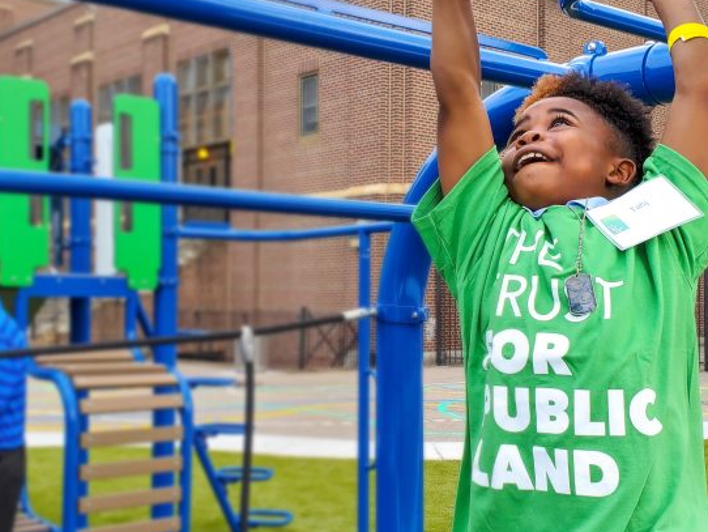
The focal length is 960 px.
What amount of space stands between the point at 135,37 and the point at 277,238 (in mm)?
19215

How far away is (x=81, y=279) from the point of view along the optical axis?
15.6 feet

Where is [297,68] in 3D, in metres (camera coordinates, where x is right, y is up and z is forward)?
(-0.10, 0.35, 1.72)

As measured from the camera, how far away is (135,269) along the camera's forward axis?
16.3 feet

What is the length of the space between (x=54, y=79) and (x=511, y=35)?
24.8 metres

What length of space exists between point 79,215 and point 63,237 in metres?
1.61

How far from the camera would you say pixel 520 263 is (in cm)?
118

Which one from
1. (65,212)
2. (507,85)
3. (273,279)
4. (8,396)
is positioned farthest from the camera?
(273,279)

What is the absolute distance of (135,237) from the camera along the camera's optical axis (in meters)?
4.95

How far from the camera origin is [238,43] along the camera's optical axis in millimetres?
15944

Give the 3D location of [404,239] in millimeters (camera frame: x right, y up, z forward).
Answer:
(75, 38, 1435)

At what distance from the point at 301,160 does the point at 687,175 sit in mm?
891

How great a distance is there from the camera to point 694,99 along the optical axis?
3.72ft

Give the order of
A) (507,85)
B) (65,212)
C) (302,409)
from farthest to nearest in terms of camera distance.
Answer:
1. (302,409)
2. (65,212)
3. (507,85)

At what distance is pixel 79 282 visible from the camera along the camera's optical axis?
4.77 m

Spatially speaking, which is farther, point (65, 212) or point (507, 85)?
point (65, 212)

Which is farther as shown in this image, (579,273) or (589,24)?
(589,24)

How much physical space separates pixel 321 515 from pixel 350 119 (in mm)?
4081

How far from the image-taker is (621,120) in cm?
124

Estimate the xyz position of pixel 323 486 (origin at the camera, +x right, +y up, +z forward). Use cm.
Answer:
(-20, -144, 616)

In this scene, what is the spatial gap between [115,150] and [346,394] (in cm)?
727

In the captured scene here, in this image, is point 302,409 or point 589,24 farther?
point 302,409

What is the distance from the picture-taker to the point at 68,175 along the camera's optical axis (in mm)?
1173
